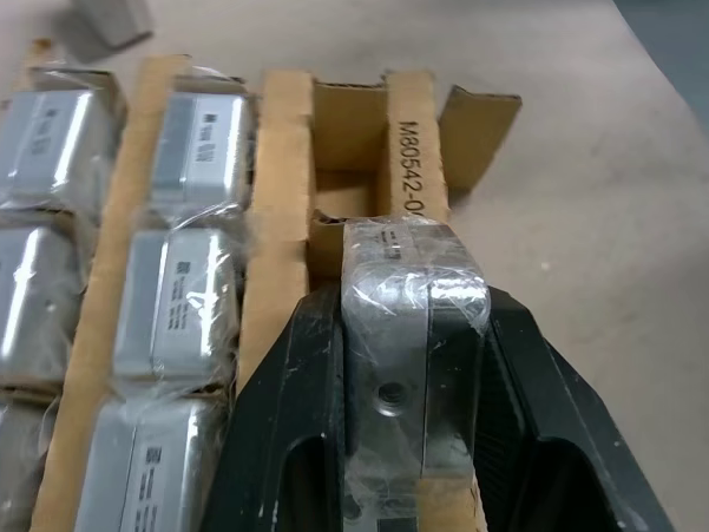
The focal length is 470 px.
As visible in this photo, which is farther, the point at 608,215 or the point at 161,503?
the point at 608,215

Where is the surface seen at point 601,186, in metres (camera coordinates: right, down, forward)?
(0.110, -0.035, 0.207)

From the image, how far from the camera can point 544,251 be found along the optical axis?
0.631 ft

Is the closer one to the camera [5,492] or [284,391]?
[284,391]

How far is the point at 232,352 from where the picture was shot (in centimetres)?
12.2

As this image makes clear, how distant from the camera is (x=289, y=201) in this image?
14.9cm

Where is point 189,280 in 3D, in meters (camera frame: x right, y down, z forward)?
(-0.043, 0.004, 0.121)

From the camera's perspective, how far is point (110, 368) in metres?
0.12

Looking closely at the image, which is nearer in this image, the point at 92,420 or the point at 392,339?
the point at 392,339

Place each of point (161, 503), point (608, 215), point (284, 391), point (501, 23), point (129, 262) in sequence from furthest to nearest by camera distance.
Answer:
point (501, 23) → point (608, 215) → point (129, 262) → point (161, 503) → point (284, 391)

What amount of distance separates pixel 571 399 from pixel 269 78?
147 mm

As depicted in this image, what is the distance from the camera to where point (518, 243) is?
0.633 ft

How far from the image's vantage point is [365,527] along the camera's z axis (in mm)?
89

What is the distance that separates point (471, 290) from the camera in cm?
7.3

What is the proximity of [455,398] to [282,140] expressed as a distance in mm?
112

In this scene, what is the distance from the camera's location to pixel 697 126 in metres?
0.22

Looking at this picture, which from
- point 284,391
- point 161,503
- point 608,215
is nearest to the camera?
point 284,391

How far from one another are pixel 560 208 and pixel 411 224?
131 millimetres

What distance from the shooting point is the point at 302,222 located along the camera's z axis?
0.14m

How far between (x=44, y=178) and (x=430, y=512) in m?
0.13

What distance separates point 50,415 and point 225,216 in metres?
0.07

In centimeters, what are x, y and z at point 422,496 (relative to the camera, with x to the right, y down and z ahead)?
(1.3, 4.2, 8.6)

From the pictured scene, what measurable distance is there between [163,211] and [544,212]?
0.15 metres
